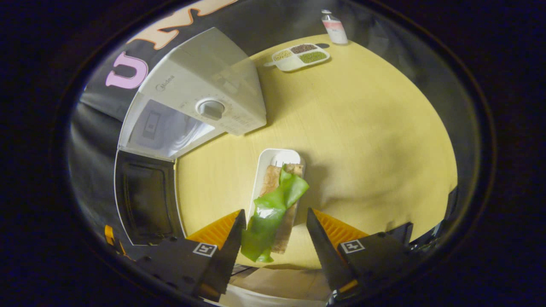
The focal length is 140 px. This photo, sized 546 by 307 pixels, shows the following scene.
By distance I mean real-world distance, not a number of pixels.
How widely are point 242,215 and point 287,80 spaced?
0.339m

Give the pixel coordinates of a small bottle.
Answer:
(334, 26)

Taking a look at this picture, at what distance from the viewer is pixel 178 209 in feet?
1.280

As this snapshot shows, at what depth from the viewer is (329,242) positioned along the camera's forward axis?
7.6 cm

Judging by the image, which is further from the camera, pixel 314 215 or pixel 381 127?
pixel 381 127

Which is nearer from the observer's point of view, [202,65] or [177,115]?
[202,65]

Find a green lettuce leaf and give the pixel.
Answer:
(273, 204)

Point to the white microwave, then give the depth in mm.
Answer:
(200, 98), 162 mm

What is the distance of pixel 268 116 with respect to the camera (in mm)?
297

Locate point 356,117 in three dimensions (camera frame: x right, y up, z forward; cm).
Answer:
(15.7, 8.4, 21.2)

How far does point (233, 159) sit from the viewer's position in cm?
31.6

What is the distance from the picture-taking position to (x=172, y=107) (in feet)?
0.518

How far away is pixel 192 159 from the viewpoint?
0.396 metres

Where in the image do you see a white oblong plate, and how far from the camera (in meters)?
[275, 158], 0.252 meters

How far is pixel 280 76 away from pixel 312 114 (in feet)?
0.549

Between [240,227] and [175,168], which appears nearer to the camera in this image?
[240,227]

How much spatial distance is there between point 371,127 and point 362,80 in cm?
13.6

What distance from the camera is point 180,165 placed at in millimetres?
430

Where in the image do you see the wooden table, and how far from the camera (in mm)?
[362,128], 205 mm

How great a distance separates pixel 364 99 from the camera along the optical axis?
0.207 metres

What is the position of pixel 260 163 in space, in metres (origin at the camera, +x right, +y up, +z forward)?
(-0.022, -0.013, 0.235)

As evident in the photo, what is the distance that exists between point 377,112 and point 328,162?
154mm
